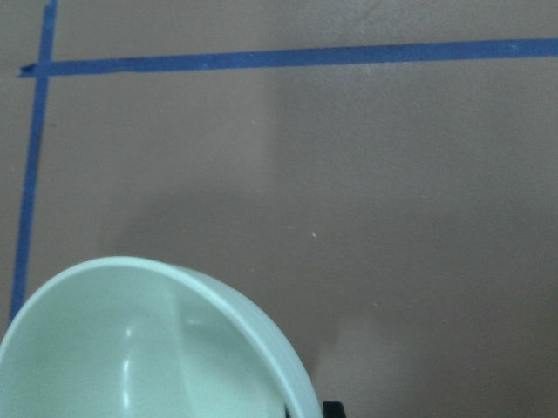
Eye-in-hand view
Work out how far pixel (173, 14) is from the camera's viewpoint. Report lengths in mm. 252 mm
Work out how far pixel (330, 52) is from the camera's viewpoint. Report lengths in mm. 230 mm
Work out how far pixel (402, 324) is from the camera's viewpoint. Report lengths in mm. 208 mm
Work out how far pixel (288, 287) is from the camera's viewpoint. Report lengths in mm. 221 mm
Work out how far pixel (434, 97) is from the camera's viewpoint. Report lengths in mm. 216 mm
